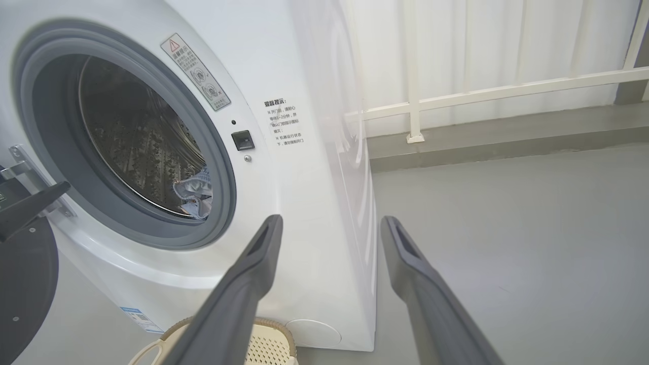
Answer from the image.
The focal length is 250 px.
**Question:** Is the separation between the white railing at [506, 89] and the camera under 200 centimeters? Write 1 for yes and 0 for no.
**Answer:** 1

